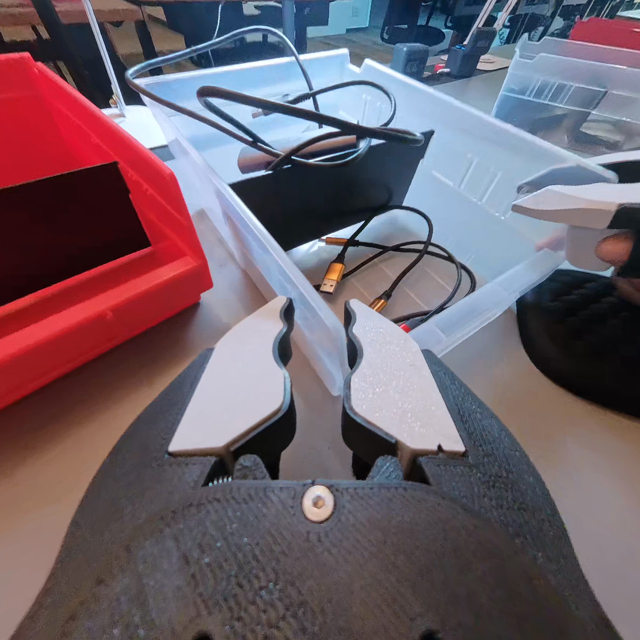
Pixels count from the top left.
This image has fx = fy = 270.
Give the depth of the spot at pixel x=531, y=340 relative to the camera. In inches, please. Roughly 8.2 inches.
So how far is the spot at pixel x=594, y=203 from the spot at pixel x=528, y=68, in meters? About 0.438 meters.
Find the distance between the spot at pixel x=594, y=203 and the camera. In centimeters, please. Somewhere near 15.7 centimeters.
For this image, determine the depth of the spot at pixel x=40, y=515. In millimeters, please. Depth: 139 millimeters.
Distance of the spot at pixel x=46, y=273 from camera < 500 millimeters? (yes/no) yes
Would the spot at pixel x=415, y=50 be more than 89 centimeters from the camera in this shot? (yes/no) no
